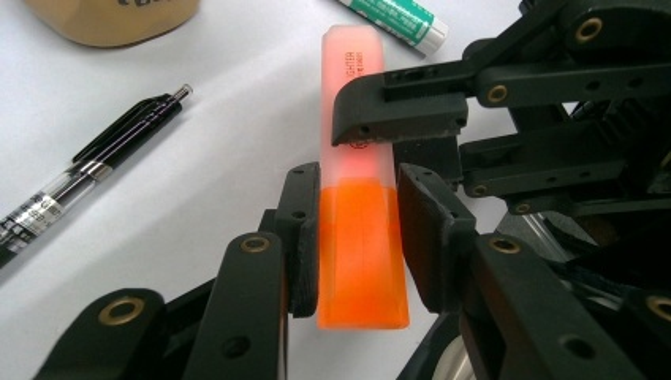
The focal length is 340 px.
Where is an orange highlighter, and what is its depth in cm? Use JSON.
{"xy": [361, 268], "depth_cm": 8.4}
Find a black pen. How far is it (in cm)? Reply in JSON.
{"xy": [128, 132], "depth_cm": 14.7}
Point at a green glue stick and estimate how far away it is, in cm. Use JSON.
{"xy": [399, 16], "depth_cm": 23.2}
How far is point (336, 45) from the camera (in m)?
0.13
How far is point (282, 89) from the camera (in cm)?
19.8
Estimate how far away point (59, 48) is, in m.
0.15
